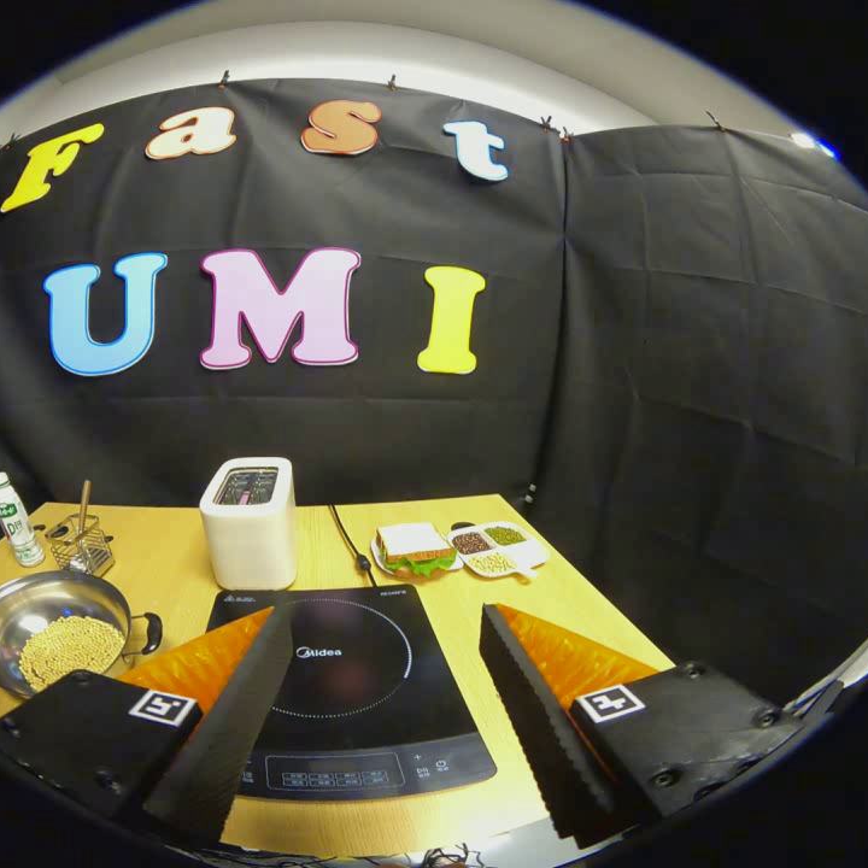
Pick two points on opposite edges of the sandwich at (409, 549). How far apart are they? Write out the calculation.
Real span ≈ 11.4 cm
Edge pixels: (379, 552), (451, 547)
Span in the image = √((451 − 379)² + (552 − 547)²) = 72 px
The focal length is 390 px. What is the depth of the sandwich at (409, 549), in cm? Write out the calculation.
Distance = focal length × real span ÷ span in the image = 390 × 11.4 ÷ 72 = 61.8 cm
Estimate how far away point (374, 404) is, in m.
0.96
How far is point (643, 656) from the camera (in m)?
0.34
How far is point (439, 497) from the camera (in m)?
1.09
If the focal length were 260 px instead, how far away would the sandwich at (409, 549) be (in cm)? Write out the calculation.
Distance = focal length × real span ÷ span in the image = 260 × 11.4 ÷ 72 = 41.2 cm
